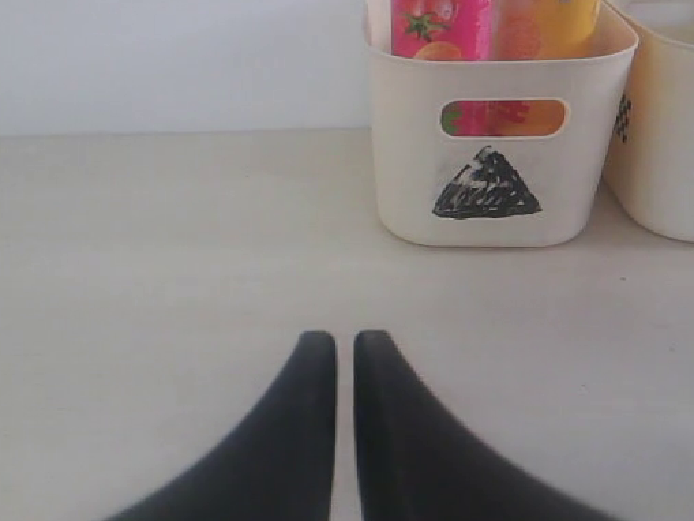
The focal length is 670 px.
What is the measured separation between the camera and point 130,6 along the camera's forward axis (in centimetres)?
61.8

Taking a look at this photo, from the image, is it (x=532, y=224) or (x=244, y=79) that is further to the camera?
(x=244, y=79)

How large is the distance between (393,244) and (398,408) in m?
0.415

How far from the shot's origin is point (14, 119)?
0.686 m

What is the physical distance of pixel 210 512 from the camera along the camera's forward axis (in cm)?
6.3

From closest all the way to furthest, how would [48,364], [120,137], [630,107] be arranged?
[48,364], [630,107], [120,137]

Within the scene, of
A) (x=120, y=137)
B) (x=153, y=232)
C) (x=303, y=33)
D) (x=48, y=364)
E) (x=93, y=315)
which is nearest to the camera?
(x=48, y=364)

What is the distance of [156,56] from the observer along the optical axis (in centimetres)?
64.6

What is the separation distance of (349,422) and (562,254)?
1.322ft

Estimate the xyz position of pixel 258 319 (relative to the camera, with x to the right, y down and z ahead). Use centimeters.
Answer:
(-5.7, 3.8, 43.0)

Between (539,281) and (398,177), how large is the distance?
0.118 meters

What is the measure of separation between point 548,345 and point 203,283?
0.756ft

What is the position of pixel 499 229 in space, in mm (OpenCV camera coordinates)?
(108, -22, 475)

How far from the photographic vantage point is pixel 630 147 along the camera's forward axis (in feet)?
1.628

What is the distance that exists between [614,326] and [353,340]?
0.347m

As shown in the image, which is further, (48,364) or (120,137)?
(120,137)

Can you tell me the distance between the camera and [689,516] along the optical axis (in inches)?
12.11

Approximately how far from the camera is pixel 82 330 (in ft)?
1.403

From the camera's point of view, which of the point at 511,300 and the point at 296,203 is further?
the point at 296,203

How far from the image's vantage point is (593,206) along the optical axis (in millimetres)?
540

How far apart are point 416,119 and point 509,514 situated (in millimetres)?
383

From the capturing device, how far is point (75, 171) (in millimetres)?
622

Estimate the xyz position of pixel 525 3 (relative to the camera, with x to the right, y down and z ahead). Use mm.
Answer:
(121, -174, 448)
